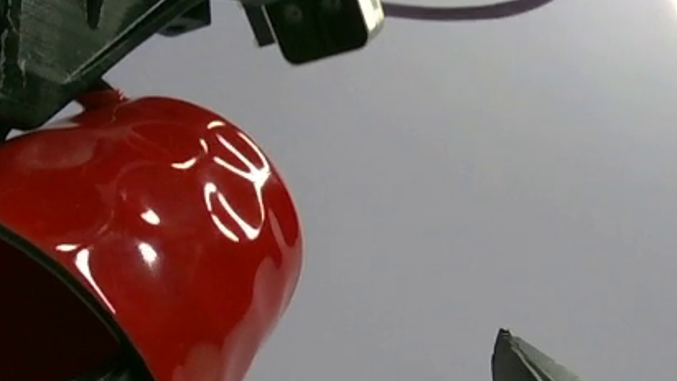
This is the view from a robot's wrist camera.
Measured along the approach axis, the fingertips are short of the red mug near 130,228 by 10mm.
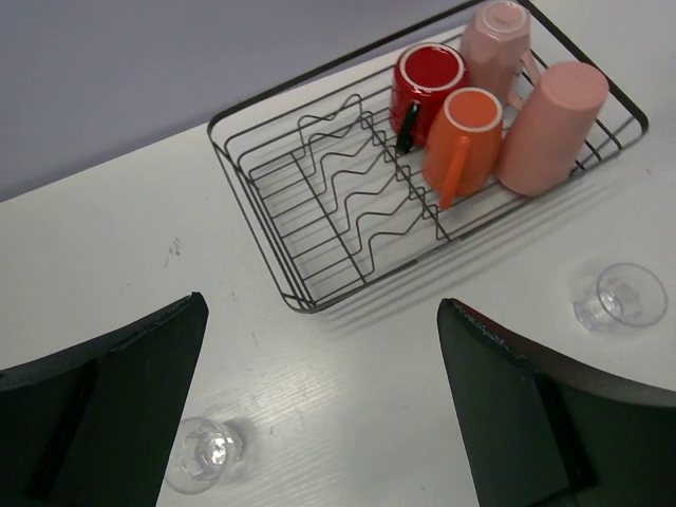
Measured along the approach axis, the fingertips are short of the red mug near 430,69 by 373mm.
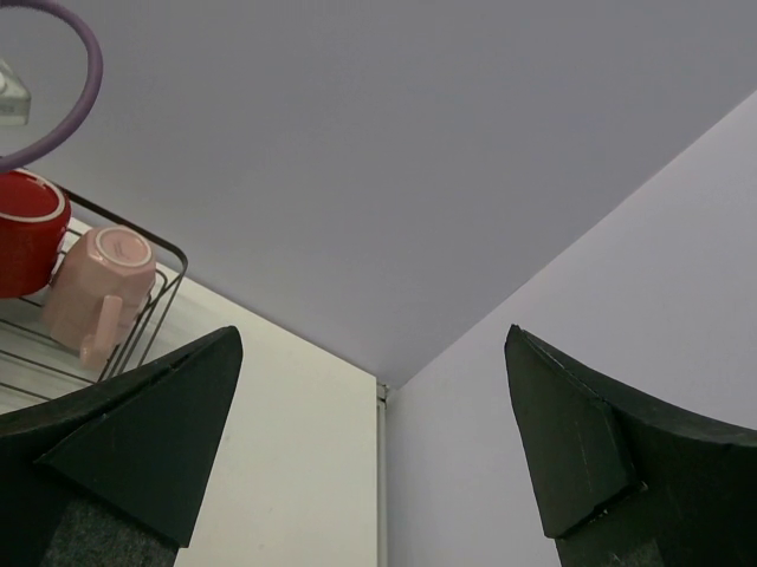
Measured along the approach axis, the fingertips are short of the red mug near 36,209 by 207mm.
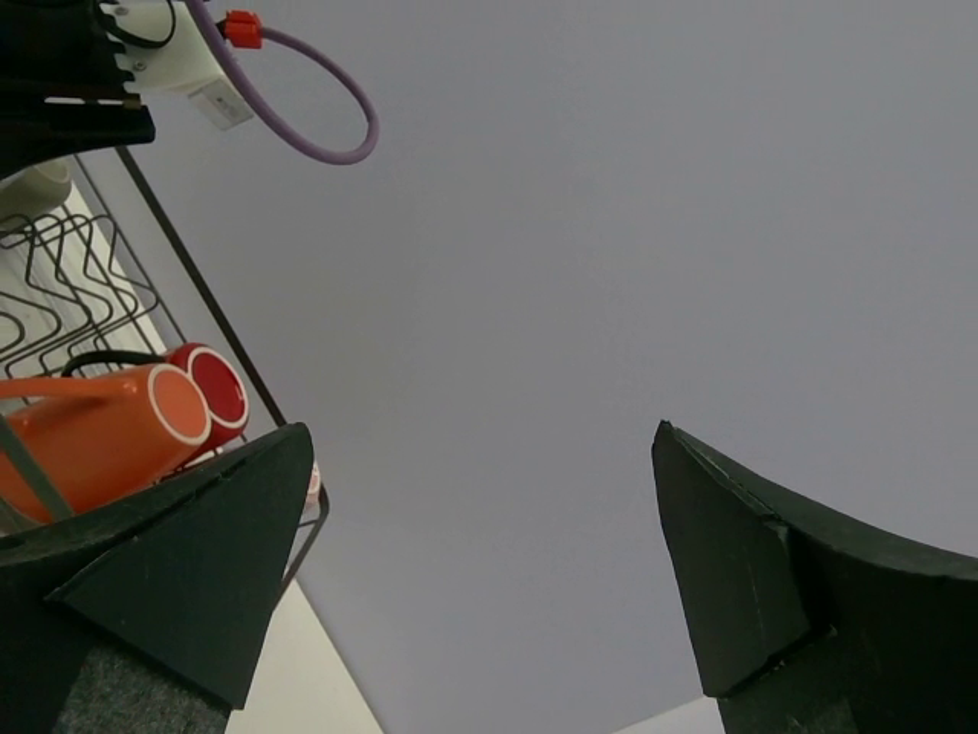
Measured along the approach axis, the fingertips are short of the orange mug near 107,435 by 111mm.
